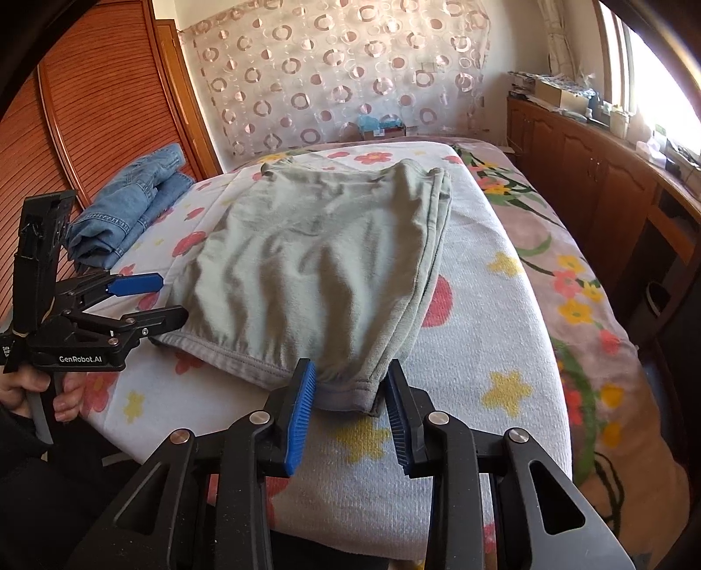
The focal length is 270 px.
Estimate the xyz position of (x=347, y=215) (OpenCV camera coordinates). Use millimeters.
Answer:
(-2, -75, 237)

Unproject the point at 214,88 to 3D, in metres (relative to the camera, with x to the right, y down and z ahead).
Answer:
(-1.160, -1.813, 1.617)

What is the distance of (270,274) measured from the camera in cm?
19.4

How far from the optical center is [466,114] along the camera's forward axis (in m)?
1.66

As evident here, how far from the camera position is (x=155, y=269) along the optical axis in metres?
0.27

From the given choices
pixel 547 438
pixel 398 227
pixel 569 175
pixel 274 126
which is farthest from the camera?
pixel 274 126

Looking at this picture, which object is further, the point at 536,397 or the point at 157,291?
the point at 157,291

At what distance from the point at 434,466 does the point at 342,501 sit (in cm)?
6.0

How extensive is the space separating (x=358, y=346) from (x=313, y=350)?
0.03 meters

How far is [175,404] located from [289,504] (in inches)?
4.07

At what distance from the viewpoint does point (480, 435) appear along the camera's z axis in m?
0.07

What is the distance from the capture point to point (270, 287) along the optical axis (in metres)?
0.18

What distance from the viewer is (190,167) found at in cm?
119.6

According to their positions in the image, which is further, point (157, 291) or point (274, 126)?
point (274, 126)

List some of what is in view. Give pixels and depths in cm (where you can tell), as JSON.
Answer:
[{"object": "pants", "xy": [316, 259], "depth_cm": 19.8}, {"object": "slatted wooden wardrobe", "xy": [88, 110]}]

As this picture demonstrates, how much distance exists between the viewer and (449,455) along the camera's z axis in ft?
0.20

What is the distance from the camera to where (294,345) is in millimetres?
150

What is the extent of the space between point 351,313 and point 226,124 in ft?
8.45
